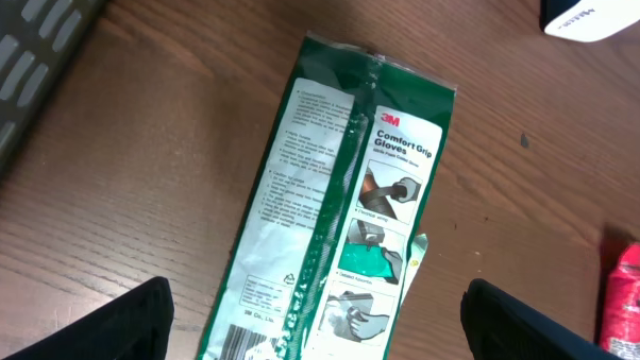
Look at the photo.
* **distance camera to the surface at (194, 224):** 261 mm
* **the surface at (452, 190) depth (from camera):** 336 mm
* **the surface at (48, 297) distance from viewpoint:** 231 mm
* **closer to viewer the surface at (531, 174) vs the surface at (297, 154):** the surface at (297, 154)
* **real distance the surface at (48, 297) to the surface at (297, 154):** 198 mm
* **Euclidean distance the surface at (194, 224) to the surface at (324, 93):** 144 mm
